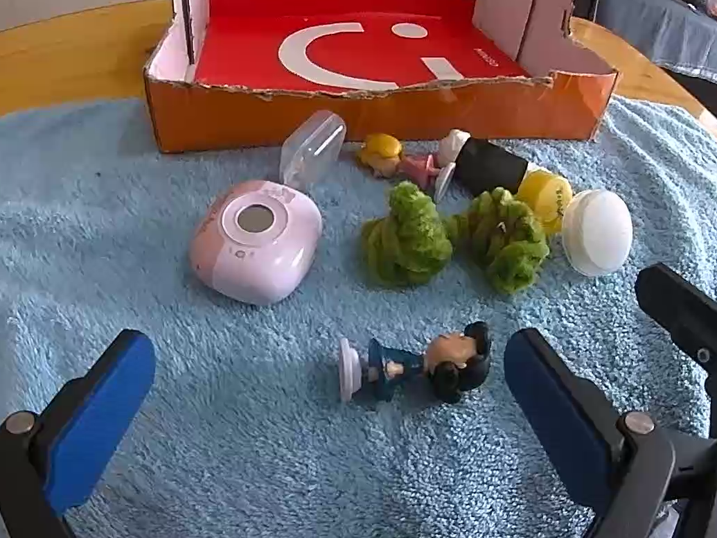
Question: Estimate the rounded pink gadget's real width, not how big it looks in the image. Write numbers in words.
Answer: four centimetres

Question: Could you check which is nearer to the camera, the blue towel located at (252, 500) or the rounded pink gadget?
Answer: the blue towel

